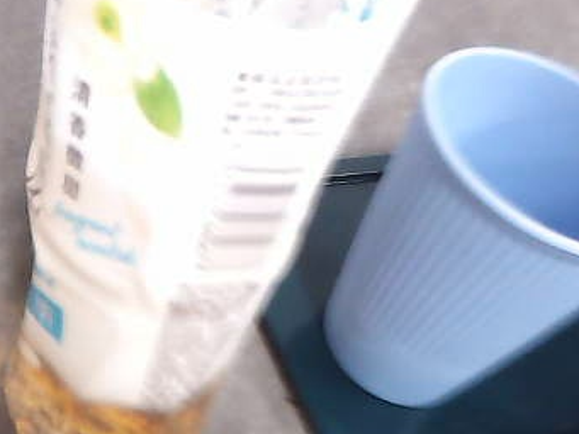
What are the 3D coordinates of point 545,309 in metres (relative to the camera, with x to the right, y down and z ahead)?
(0.075, 0.027, 0.231)

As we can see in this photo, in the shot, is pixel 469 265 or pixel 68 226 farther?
pixel 469 265

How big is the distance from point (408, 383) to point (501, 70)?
0.110 m

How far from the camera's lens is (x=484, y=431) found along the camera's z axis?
29.0cm

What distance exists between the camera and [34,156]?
6.35 inches

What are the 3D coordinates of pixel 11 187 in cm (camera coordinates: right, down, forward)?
(-10.8, -1.2, 29.5)

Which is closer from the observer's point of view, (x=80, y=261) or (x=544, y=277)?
(x=80, y=261)

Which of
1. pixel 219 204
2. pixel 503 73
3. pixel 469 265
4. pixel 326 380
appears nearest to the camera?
pixel 219 204

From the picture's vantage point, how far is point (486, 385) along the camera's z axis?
30.6 cm

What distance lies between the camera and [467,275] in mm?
225

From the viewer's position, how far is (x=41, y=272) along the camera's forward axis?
17.2 cm

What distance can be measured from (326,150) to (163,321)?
53mm

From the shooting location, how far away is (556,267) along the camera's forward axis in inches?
8.32

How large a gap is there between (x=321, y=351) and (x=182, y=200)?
0.536 feet

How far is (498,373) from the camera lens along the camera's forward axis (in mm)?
312

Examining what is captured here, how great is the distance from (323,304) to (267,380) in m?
0.043

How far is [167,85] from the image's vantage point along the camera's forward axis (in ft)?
0.402
